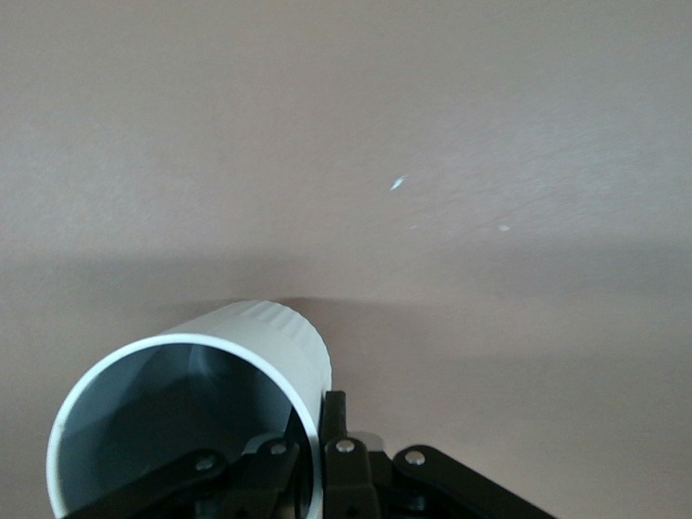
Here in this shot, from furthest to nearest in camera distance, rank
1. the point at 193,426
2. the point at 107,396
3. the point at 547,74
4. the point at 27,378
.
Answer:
the point at 27,378 → the point at 547,74 → the point at 193,426 → the point at 107,396

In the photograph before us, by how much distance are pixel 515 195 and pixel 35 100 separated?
271 millimetres

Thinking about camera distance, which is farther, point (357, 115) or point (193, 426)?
point (357, 115)

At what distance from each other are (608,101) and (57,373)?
0.347 metres

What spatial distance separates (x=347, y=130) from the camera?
22.7 centimetres

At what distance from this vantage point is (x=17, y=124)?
0.232 m

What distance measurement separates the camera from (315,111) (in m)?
0.227

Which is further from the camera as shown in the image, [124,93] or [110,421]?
[124,93]

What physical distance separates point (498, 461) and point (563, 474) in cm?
3.9

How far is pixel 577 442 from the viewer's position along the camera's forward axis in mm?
239

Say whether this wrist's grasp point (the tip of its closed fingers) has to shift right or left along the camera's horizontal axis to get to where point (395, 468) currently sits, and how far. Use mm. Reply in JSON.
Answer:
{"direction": "right", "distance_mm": 23}

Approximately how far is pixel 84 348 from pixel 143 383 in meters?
0.097

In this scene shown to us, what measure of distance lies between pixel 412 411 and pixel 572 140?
0.174 meters

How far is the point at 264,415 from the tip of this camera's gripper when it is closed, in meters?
0.071

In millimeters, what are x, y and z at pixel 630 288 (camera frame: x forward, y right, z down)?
(231, 158, 15)

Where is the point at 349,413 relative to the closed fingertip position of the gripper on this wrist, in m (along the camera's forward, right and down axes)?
(0.076, 0.011, 0.028)

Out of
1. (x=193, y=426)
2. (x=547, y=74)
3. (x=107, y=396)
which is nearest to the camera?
(x=107, y=396)

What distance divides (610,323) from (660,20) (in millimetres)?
164

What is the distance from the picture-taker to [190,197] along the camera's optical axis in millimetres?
233

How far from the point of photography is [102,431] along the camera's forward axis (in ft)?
0.491

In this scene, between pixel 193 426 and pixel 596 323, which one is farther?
pixel 596 323

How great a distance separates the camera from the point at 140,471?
0.164m

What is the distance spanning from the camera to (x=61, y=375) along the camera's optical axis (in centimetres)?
24.4

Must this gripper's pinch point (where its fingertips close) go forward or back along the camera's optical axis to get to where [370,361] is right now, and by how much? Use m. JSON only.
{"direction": "forward", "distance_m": 0.073}

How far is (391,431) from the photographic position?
9.45 inches

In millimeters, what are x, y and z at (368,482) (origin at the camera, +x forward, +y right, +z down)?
(96, 4, 51)

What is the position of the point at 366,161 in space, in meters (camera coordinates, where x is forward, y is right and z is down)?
(0.228, 0.009, -0.054)
